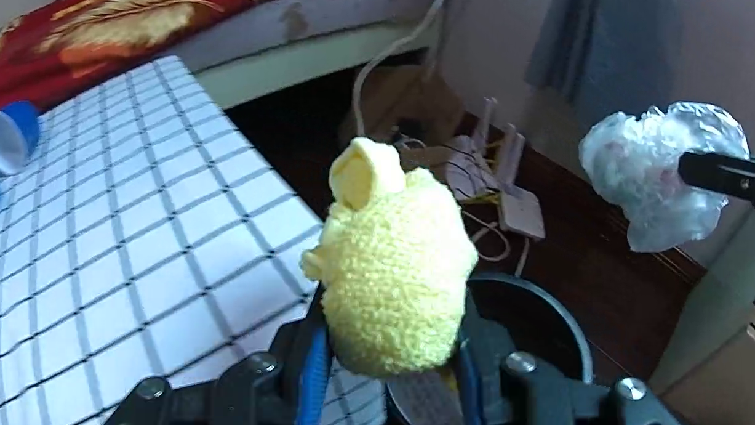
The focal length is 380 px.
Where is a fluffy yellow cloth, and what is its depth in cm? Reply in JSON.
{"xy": [395, 275], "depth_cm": 9.0}
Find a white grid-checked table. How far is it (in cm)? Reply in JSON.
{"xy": [93, 244], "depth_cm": 21.4}
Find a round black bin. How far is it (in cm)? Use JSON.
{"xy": [543, 331], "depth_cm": 44.0}
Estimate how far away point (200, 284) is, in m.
0.20
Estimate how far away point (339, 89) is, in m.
1.07
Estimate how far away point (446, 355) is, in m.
0.09
